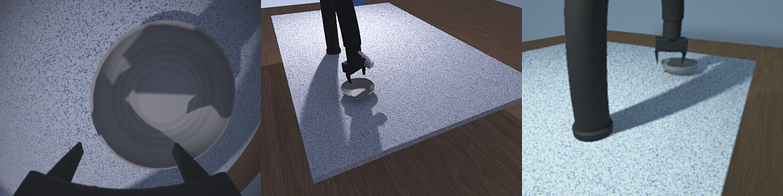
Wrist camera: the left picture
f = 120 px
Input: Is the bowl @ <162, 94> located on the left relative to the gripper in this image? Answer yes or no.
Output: no
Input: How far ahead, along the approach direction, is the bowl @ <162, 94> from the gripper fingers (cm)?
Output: ~4.2 cm
